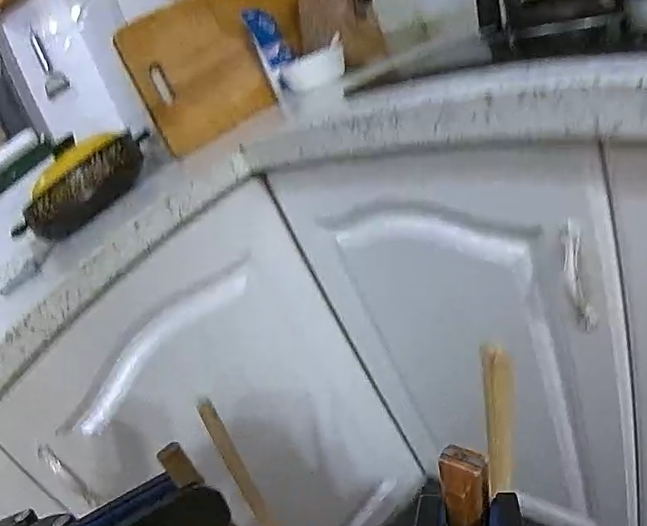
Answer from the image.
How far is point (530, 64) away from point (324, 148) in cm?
about 22.2cm
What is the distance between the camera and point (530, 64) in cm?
about 37.0cm
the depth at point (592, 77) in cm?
about 28.2cm
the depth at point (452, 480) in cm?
about 10.4cm
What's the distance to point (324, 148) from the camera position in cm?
about 52.0cm
